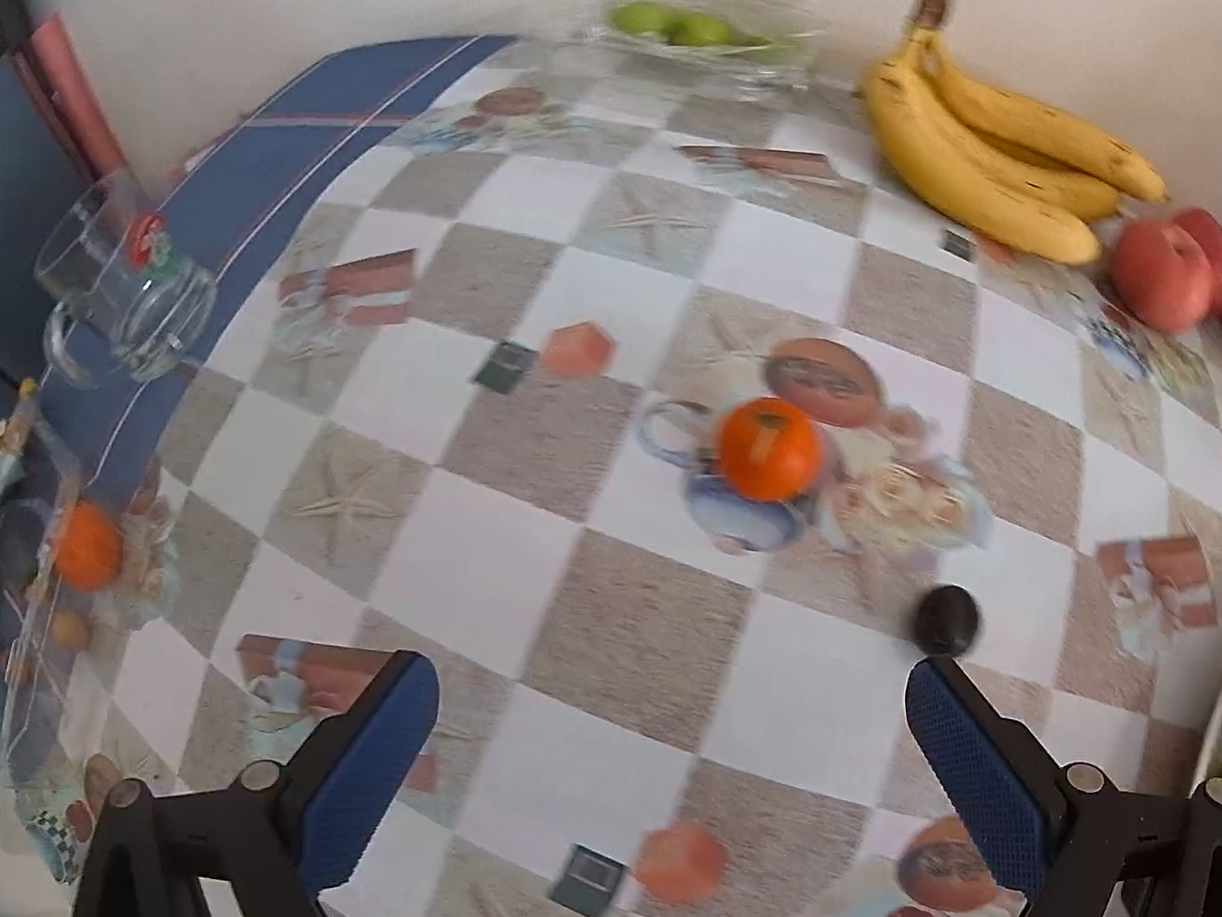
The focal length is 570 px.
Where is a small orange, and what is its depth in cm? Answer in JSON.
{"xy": [767, 437], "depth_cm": 18.2}
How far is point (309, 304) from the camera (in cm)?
24.4
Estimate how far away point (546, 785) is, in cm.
16.8
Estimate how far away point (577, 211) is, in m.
0.260
